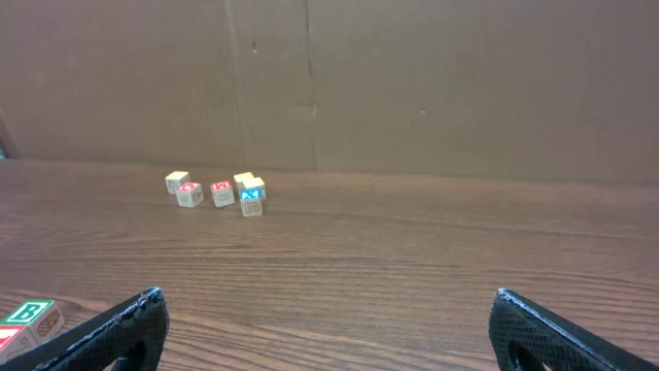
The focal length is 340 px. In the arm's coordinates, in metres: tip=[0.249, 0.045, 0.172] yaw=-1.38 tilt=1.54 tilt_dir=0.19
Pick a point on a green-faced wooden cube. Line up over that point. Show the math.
Green-faced wooden cube: pixel (35, 314)
Going straight down, the gripper lands: below the picture
Offset right in the picture ≈ -0.278 m
Offset up in the picture ≈ 0.152 m
Picture right, in the arm's axes = (cos(yaw), sin(yaw)) = (cos(-1.38), sin(-1.38)) = (0.190, -0.982)
Picture up, in the arm's axes = (-sin(yaw), cos(yaw)) = (0.982, 0.190)
Move = offset right × picture right + offset up × picture up = -0.278 × (0.190, -0.982) + 0.152 × (0.982, 0.190) = (0.096, 0.302) m
Target = tip + move = (0.249, 0.045) + (0.096, 0.302) = (0.345, 0.347) m
Distance to move = √(0.096² + 0.302²) = 0.317 m
Lined up to begin with (within 0.02 m)? 0.317 ≥ 0.02, so no
